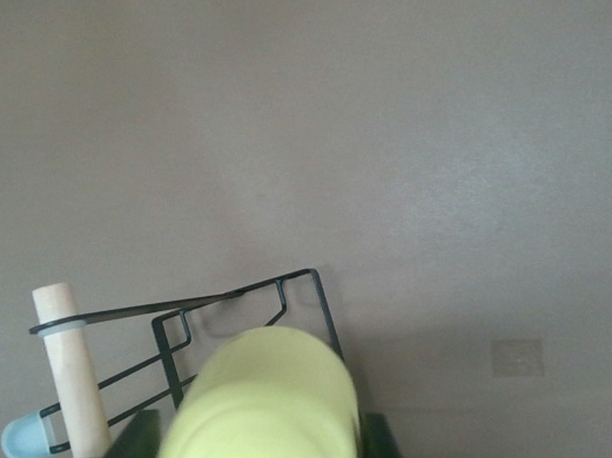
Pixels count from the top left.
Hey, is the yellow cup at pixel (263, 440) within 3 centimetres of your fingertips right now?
No
